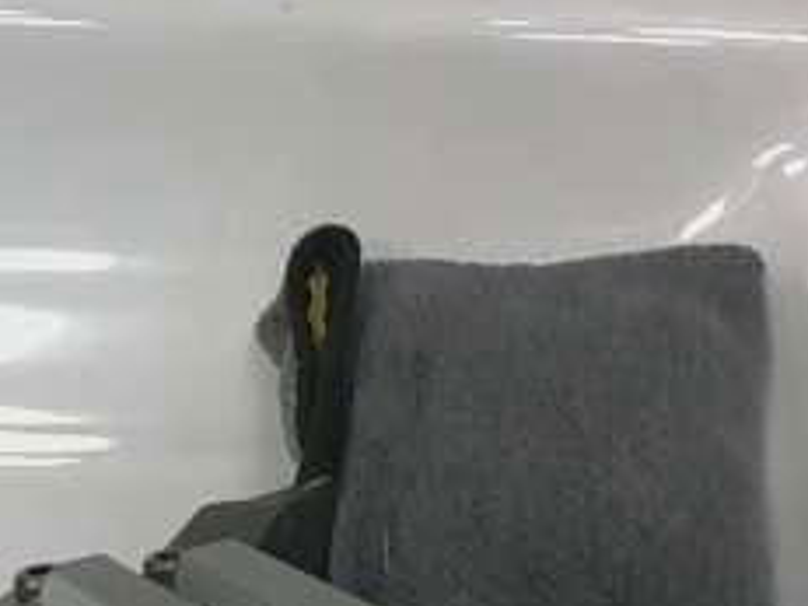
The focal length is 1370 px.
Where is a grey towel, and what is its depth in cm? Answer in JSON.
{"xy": [554, 446], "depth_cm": 24.4}
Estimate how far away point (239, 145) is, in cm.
30.0
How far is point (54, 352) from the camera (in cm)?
29.5
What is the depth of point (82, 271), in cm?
29.9
